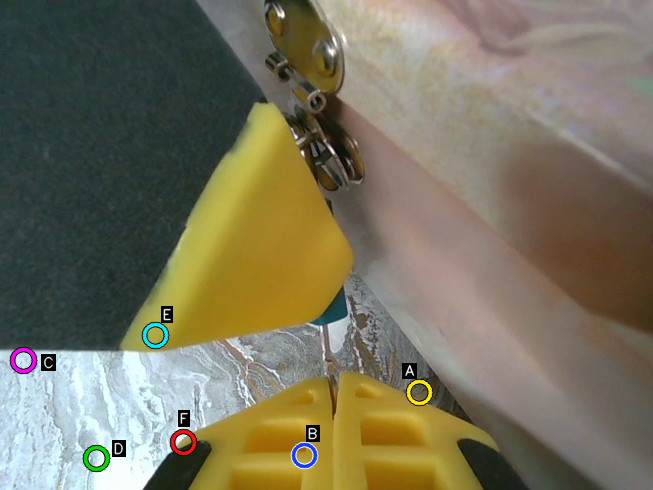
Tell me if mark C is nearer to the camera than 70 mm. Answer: no
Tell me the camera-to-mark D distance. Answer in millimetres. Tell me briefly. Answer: The depth is 137 mm.
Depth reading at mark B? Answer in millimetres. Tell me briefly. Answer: About 60 mm from the camera.
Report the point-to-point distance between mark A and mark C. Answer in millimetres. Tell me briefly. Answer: Best guess: 159 mm.
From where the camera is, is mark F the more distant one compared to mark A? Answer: no
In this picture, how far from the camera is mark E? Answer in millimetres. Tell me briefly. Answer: Close to 46 mm.
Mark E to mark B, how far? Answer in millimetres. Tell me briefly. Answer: Best guess: 30 mm.
